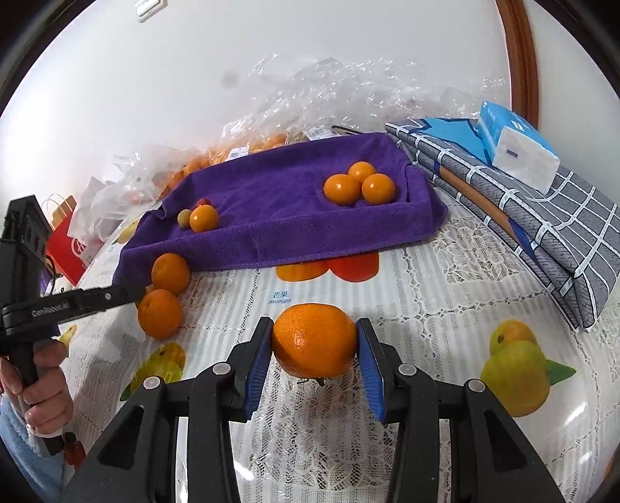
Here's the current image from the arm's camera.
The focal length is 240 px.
**Question:** With x counting up from the image's left edge, would assigning the tangerine at (313, 337)'s x to the yellowish fruit at (511, 331) by mistake give an x that is too small or too large?
**Answer:** too small

**Question:** Which side of centre, right or left, is the only one the yellowish fruit at (511, 331) is absent from?
**Answer:** left

